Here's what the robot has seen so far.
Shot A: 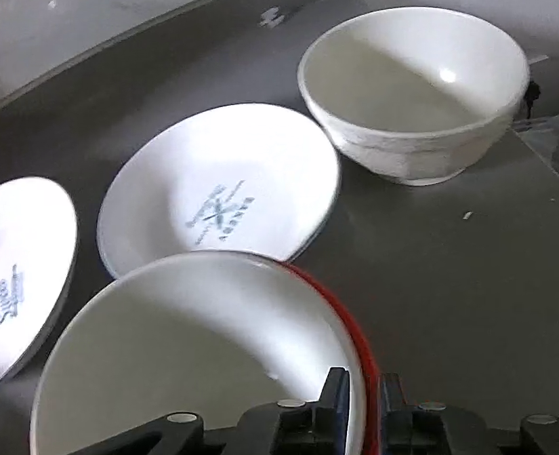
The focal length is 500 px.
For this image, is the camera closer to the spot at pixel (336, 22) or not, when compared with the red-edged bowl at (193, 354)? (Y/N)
N

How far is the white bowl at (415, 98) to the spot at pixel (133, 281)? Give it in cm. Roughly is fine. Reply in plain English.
They're about 28 centimeters apart.

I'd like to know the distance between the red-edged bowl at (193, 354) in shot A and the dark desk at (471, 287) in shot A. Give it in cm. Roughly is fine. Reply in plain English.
The distance is about 17 centimeters.

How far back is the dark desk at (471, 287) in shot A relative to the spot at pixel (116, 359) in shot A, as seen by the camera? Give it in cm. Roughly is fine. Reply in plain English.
Estimated 8 centimeters.

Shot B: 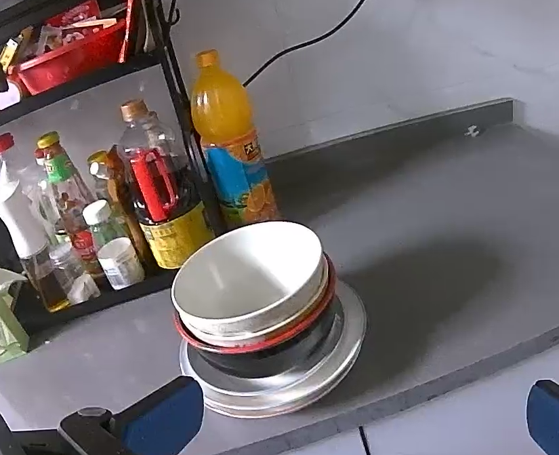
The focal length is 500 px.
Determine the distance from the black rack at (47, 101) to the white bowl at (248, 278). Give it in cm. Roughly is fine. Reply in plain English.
That's roughly 36 centimeters.

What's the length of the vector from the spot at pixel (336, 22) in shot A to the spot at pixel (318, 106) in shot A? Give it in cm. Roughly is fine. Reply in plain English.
25 centimeters or so.

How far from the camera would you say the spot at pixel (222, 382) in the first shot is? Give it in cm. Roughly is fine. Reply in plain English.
Roughly 21 centimeters from the viewpoint.

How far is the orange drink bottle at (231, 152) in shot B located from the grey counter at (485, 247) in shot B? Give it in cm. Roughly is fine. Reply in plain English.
Roughly 36 centimeters.

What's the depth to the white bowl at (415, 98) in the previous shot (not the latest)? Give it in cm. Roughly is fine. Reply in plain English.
It's about 39 centimeters away.

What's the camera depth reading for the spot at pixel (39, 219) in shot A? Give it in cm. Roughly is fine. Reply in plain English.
Somewhere near 40 centimeters.

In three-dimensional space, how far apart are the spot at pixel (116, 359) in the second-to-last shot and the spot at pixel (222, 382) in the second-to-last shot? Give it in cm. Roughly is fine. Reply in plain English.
Best guess: 5 centimeters.

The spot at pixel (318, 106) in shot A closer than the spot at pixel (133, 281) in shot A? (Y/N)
N

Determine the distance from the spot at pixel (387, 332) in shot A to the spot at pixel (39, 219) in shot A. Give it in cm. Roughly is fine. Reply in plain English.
Roughly 30 centimeters.

